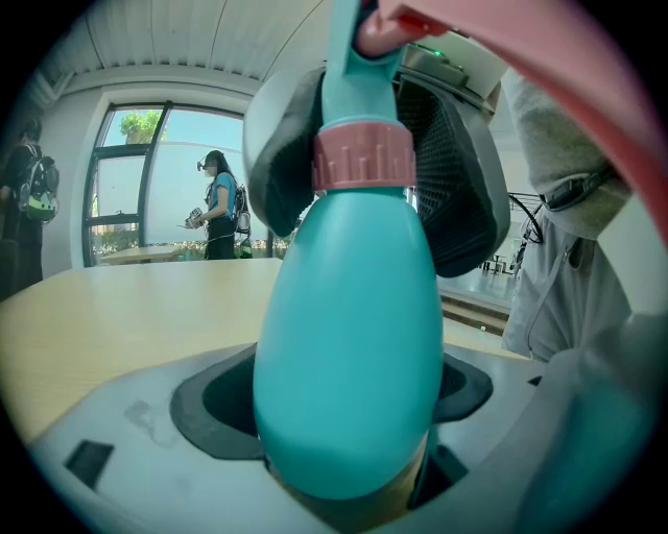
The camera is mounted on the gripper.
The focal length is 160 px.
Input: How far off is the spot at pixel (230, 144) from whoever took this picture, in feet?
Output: roughly 5 ft
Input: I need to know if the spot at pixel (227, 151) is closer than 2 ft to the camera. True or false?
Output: false
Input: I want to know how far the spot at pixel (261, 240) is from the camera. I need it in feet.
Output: roughly 7 ft
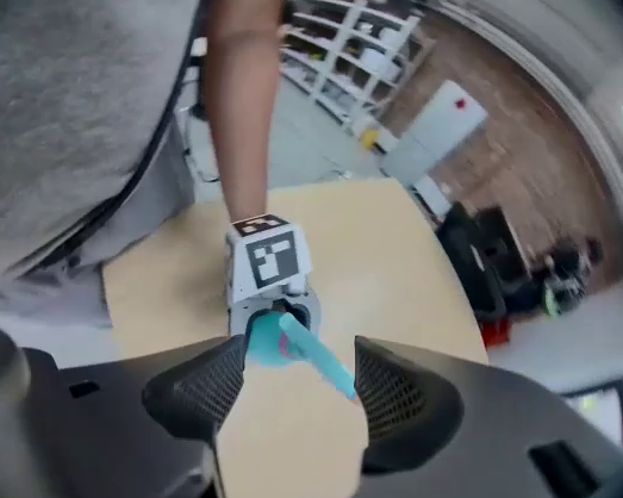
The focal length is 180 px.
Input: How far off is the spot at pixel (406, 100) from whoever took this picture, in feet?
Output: roughly 7 ft
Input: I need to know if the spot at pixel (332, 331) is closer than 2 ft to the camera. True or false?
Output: true
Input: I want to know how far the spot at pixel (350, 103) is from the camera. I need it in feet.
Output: roughly 9 ft
